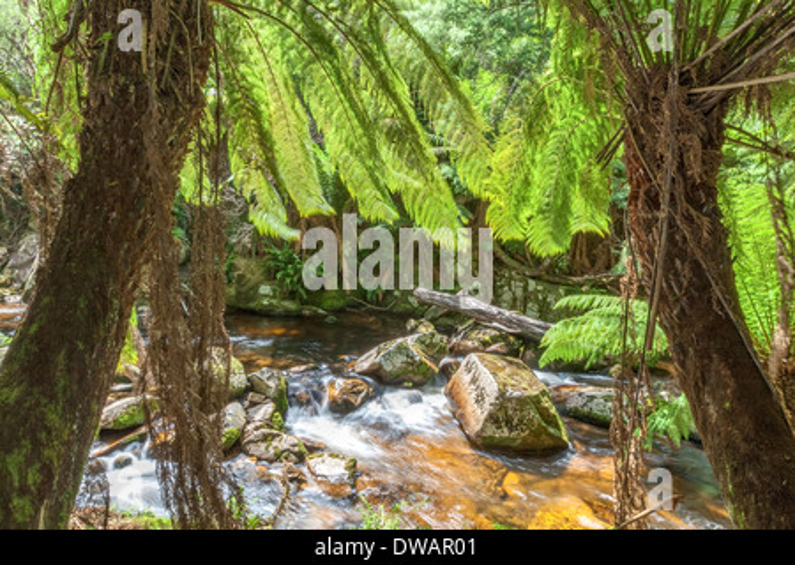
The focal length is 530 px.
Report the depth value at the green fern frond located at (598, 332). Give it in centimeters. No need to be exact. 437
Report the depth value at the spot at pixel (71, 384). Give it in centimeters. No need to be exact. 171
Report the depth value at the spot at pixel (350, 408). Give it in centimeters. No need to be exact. 594
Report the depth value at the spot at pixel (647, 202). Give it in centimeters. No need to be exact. 205
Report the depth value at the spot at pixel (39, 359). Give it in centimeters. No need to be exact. 170
